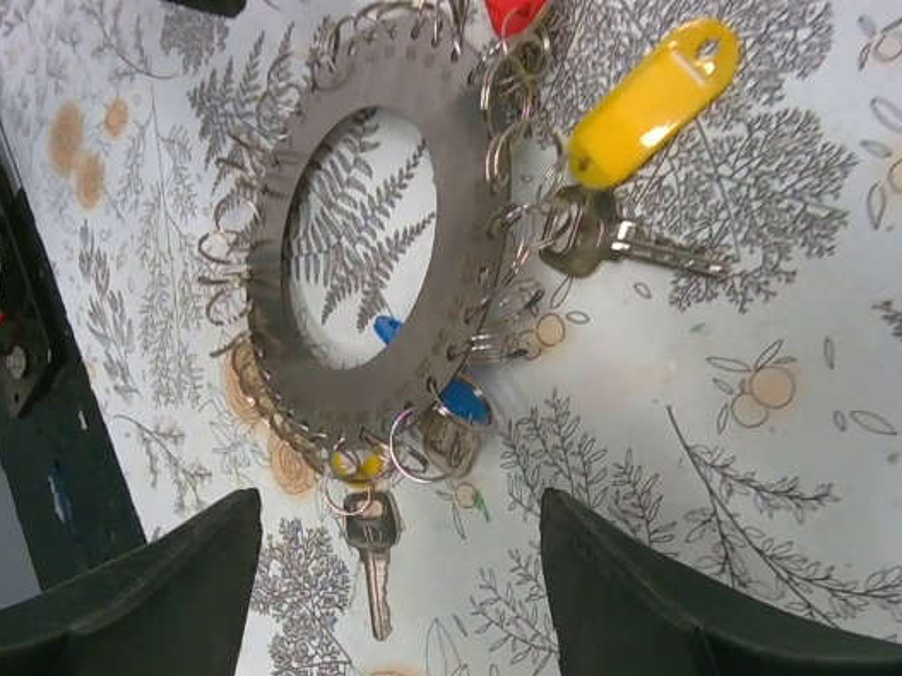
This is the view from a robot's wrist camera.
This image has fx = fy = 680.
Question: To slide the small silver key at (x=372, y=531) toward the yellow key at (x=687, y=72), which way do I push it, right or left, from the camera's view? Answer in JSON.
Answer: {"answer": "right"}

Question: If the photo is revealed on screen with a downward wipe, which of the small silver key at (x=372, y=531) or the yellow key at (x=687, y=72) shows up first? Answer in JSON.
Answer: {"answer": "the yellow key"}

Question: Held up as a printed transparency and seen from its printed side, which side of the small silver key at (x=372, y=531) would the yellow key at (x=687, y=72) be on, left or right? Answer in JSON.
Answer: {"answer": "right"}

